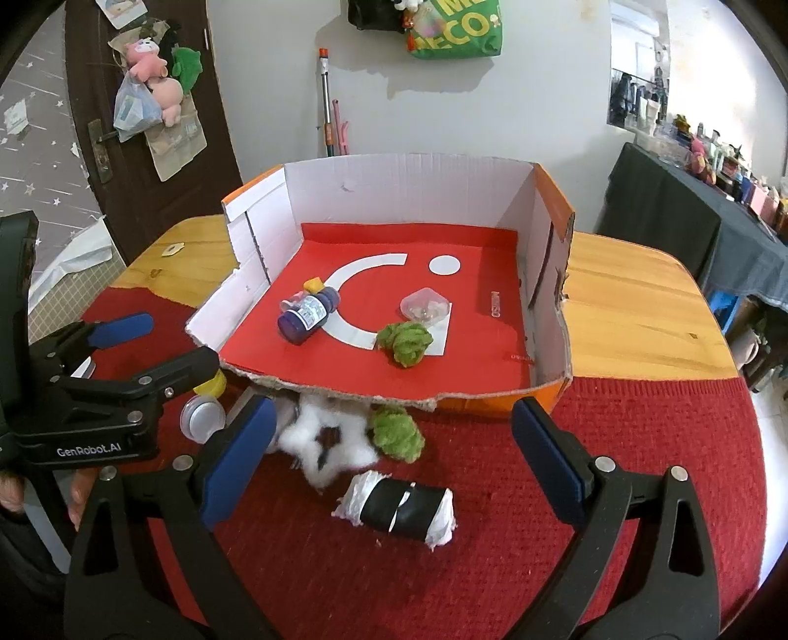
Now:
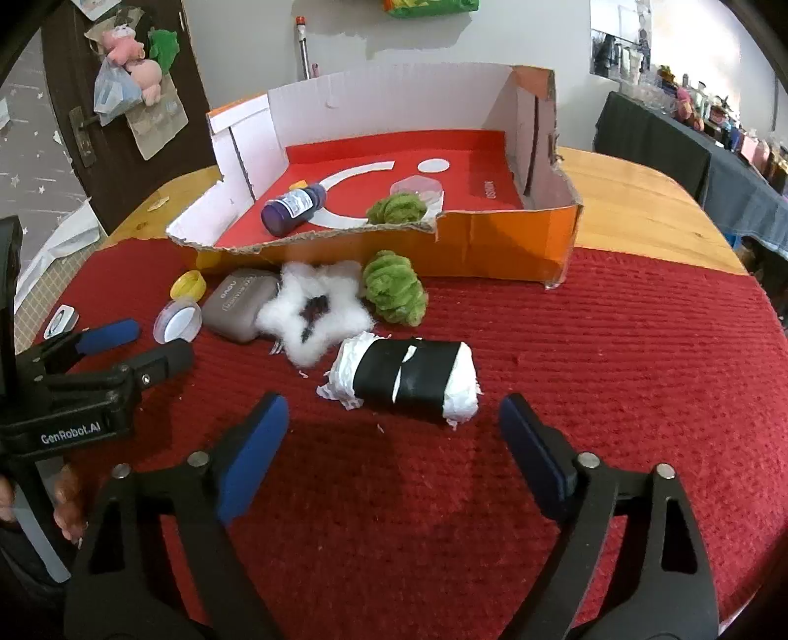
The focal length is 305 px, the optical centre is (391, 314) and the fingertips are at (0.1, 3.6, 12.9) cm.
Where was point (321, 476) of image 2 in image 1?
[332, 570]
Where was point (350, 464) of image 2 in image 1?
[354, 564]
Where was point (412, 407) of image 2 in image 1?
[403, 535]
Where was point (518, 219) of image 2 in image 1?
[509, 399]
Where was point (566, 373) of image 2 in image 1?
[529, 507]
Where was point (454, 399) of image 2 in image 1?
[434, 534]
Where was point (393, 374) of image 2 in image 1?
[391, 514]
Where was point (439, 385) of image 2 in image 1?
[424, 525]
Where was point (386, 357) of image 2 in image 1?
[387, 500]
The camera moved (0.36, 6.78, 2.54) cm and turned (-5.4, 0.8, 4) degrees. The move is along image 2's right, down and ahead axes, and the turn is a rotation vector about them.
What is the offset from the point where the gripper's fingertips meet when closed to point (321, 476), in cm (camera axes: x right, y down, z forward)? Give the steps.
In image 1: (332, 570)
Lens distortion: too large to triangulate
Depth ≈ 11.2 cm
Right of the camera ≈ -2.9 cm
Down from the camera ≈ 6.8 cm
From the fingertips = (right, down, depth) − fingertips = (-2.9, 6.8, 11.2) − (0.1, 3.6, 12.9) = (-3.0, 3.2, -1.7) cm
Would the fingertips close on that exact spot? no
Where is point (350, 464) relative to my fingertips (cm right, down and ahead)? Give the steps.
In image 1: (354, 564)
Lens distortion: too large to triangulate
Depth ≈ 11.6 cm
Right of the camera ≈ -1.7 cm
Down from the camera ≈ 6.3 cm
From the fingertips = (right, down, depth) − fingertips = (-1.7, 6.3, 11.6) − (0.1, 3.6, 12.9) = (-1.8, 2.7, -1.3) cm
Would the fingertips close on that exact spot? no
